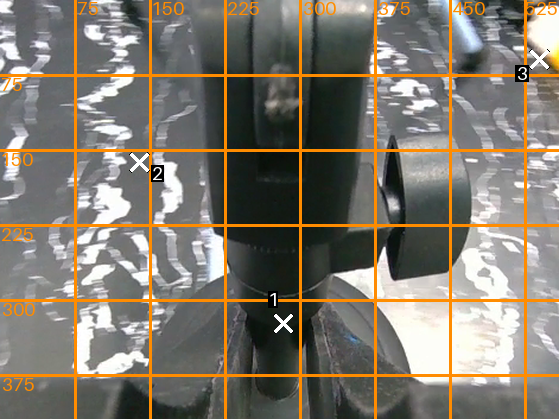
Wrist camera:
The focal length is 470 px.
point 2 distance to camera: 428 mm
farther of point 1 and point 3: point 3
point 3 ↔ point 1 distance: 494 mm
